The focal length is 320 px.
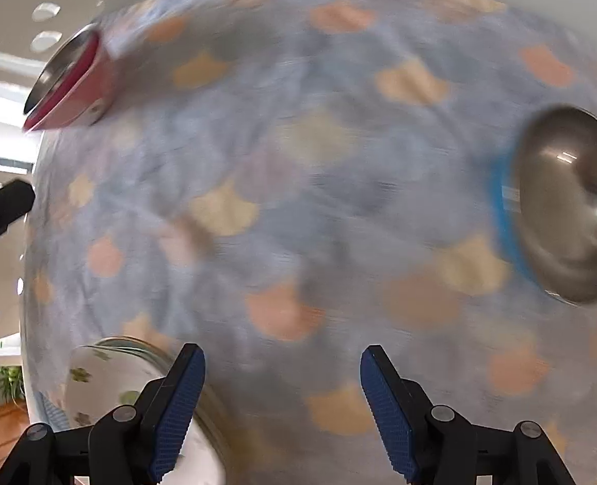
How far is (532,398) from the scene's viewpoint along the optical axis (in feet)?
0.591

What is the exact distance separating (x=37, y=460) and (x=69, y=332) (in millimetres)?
333

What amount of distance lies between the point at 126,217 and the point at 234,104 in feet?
0.477

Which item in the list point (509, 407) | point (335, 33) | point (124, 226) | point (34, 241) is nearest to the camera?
point (509, 407)

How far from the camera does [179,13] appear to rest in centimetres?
27.8

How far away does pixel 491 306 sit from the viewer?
0.194 m

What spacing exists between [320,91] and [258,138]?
63 millimetres

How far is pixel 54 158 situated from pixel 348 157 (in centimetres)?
36.7

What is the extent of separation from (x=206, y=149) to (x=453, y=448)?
258 millimetres

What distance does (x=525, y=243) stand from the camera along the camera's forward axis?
0.164m

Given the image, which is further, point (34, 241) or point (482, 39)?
point (34, 241)

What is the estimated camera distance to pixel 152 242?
26.2 centimetres

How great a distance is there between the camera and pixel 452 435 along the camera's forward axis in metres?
0.065

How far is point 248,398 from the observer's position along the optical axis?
0.757 feet

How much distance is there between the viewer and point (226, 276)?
0.241m

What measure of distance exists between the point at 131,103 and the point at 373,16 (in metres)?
0.255

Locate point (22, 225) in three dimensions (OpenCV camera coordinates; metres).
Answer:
(-0.447, -0.038, 0.375)

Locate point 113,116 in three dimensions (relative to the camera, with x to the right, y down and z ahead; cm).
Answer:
(-19.9, -14.3, 28.9)

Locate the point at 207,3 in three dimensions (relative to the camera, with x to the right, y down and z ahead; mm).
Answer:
(-94, -266, 268)

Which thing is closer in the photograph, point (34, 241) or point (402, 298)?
point (402, 298)

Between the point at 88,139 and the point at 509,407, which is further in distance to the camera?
the point at 88,139

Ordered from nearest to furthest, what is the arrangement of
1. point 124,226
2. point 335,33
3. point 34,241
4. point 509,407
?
point 509,407, point 335,33, point 124,226, point 34,241

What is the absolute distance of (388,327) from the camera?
0.689 ft
